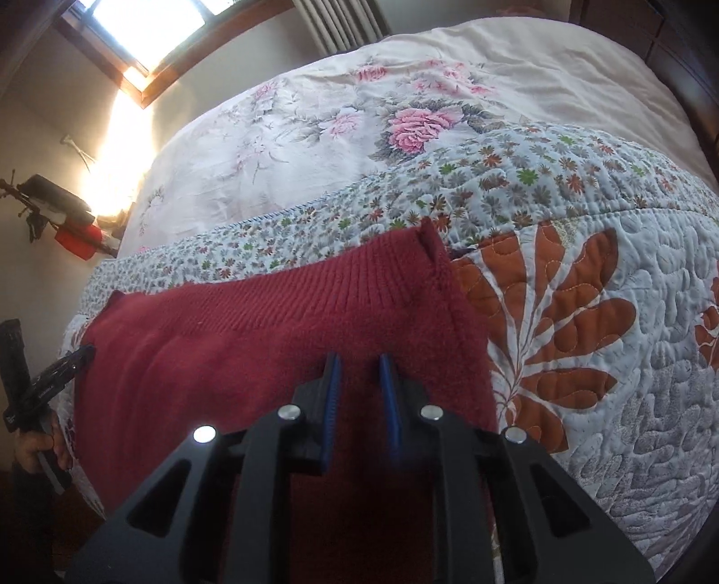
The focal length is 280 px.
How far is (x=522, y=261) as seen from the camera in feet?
0.431

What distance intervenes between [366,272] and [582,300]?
0.425 feet

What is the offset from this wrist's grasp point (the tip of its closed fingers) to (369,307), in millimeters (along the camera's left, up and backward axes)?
(-3, 30, -7)

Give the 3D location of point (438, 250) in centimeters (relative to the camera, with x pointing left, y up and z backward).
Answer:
(-4.3, 2.4, -14.8)

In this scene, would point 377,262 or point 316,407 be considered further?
point 377,262

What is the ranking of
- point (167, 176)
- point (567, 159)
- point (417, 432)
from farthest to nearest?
point (167, 176)
point (567, 159)
point (417, 432)

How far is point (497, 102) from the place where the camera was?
361 millimetres

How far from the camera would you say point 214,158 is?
700mm

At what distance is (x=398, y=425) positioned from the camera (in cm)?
7.0

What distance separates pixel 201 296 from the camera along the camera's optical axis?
0.206m

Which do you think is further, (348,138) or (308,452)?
(348,138)

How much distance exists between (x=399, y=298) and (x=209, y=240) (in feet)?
1.012

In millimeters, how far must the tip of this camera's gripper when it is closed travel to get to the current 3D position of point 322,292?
54

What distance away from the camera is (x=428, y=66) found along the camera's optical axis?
463 millimetres

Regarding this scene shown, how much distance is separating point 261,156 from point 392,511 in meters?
0.690

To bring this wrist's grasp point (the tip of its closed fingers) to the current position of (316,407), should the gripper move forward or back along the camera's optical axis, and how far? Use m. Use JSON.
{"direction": "back", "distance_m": 0.052}

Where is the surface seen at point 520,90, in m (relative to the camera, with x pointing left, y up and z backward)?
(-0.305, 0.392, -0.352)

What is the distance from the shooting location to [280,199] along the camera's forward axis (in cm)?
48.6

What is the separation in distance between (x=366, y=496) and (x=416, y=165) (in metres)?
0.230

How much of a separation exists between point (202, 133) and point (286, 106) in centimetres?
44.6

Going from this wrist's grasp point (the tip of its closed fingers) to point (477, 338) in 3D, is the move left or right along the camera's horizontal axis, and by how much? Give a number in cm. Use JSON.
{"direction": "right", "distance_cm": 4.9}

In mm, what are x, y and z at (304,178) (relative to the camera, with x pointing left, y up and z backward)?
(110, 223, -489)

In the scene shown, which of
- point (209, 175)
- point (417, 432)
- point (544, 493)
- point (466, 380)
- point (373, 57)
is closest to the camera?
point (544, 493)

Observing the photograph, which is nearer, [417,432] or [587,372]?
[417,432]

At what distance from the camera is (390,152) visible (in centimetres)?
42.6

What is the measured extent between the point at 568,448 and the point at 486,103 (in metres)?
0.510

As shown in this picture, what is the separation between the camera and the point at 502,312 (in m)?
0.125
